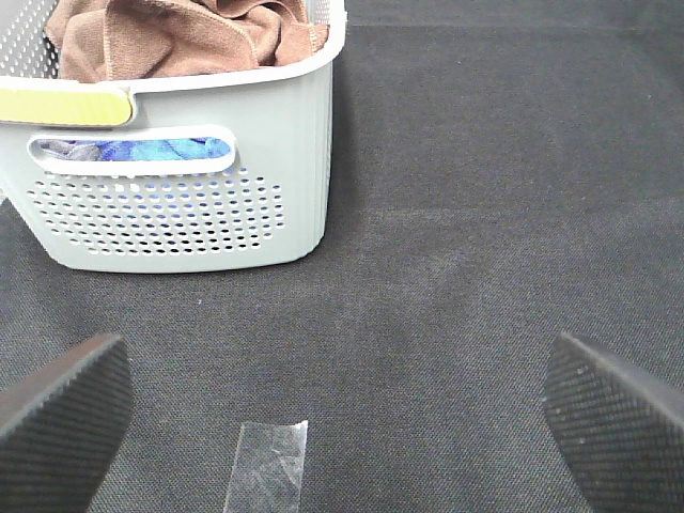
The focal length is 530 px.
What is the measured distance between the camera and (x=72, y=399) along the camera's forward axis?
9.5cm

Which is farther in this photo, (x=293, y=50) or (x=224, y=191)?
(x=293, y=50)

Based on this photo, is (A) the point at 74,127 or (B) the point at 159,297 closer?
(A) the point at 74,127

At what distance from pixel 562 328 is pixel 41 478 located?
0.395 meters

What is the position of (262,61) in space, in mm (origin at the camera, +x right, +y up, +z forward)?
(-75, 167, 513)

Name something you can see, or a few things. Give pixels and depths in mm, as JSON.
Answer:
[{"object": "grey perforated laundry basket", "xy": [181, 215], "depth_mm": 375}, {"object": "brown towel", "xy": [181, 36], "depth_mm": 449}]

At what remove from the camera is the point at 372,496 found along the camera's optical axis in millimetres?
333

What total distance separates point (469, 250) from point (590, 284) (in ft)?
0.327

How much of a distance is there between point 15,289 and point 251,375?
20.9 centimetres

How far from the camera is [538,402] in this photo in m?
0.373

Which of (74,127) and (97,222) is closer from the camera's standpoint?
(74,127)

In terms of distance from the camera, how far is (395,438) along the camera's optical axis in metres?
0.356

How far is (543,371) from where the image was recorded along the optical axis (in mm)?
388

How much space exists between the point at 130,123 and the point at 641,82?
1.914 ft

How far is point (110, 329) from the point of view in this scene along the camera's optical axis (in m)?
0.406

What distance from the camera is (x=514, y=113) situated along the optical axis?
585mm

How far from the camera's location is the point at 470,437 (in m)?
0.357

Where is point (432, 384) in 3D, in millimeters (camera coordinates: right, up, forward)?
(67, -109, 381)
